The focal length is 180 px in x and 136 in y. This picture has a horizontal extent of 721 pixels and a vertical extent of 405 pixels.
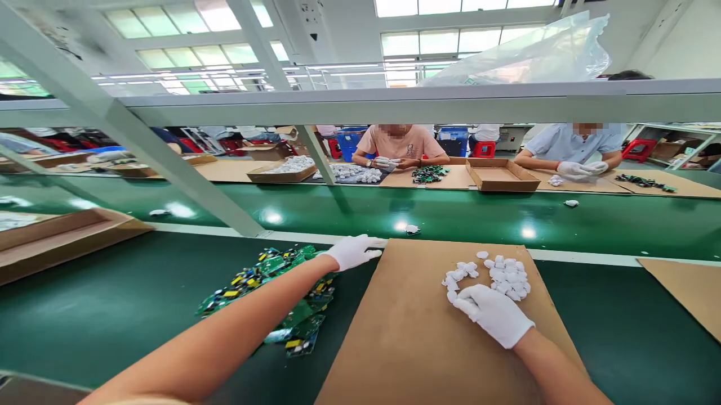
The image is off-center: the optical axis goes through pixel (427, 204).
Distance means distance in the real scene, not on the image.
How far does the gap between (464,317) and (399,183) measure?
723 mm

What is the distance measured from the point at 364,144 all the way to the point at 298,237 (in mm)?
923

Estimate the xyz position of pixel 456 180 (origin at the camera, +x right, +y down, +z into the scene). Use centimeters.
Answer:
(14.6, -16.4, 89.2)

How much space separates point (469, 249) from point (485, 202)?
48.6cm

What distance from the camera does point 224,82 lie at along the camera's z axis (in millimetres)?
3644

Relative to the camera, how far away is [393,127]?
1.002 meters

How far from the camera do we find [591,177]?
2.950ft

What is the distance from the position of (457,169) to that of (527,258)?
29.34 inches

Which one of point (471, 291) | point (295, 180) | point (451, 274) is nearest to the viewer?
point (471, 291)

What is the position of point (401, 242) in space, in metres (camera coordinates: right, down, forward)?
(-0.072, 0.134, 0.473)

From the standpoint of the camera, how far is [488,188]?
2.507ft

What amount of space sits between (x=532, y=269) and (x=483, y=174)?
0.791 meters

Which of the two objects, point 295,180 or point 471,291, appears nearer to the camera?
point 471,291

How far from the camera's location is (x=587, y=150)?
1.036 metres

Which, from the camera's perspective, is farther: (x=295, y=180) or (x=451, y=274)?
(x=295, y=180)

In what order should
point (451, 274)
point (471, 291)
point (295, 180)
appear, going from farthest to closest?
point (295, 180), point (451, 274), point (471, 291)

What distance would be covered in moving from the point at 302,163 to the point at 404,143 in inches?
26.32

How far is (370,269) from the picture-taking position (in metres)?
0.433

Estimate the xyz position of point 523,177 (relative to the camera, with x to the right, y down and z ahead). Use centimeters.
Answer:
(48.2, -17.9, 87.7)

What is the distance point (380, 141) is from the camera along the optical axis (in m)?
1.141

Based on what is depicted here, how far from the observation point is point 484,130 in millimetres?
2789

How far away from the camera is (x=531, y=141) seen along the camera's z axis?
1.036 meters
